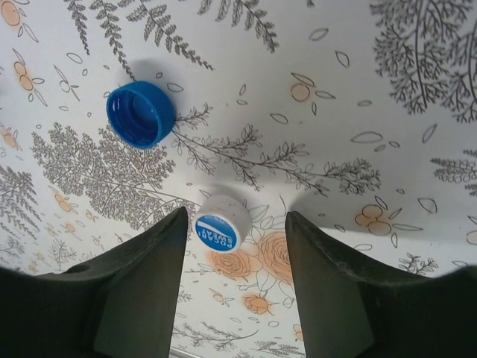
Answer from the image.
What distance lies between the white cap at (221, 221) and the tips of the gripper (millimeters)? Answer in JSON. -> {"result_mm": 9}
